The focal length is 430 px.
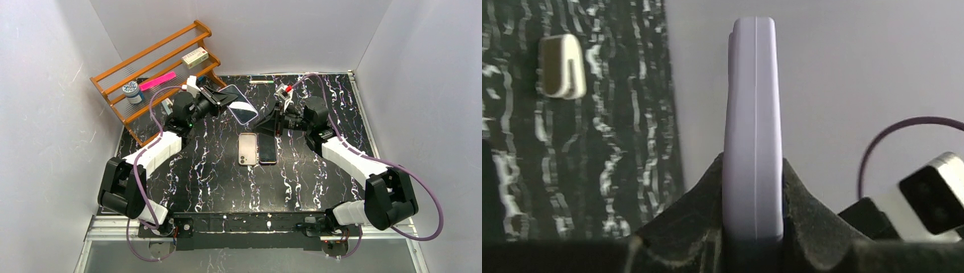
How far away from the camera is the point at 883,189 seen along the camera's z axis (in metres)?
0.72

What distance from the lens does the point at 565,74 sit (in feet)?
1.45

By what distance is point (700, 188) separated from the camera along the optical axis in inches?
4.31

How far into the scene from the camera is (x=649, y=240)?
0.08 m

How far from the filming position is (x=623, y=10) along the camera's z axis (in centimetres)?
61.0

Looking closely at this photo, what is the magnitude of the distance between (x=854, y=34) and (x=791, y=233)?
0.68 metres

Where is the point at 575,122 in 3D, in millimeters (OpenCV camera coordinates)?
(-163, -16, 494)

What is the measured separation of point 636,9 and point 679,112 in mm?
208

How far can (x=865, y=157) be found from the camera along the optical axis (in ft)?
2.36

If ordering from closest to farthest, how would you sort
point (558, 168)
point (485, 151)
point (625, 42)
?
point (485, 151) < point (558, 168) < point (625, 42)

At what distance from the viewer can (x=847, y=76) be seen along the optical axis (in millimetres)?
715

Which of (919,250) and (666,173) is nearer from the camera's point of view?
(919,250)

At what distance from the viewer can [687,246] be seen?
73 millimetres

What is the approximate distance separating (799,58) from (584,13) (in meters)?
0.37

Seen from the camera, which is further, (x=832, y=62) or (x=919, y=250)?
(x=832, y=62)

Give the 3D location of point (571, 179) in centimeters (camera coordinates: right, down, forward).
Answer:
(-16.2, 4.5, 48.3)

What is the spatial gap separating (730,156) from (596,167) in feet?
1.50

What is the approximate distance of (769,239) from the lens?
0.09m

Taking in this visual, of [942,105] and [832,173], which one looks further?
[832,173]

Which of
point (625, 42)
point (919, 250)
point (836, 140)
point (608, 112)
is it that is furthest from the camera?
point (836, 140)

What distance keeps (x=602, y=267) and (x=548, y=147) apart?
0.45 metres

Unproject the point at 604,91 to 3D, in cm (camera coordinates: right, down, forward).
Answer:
(-14.8, -5.7, 55.3)

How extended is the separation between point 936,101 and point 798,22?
265 mm
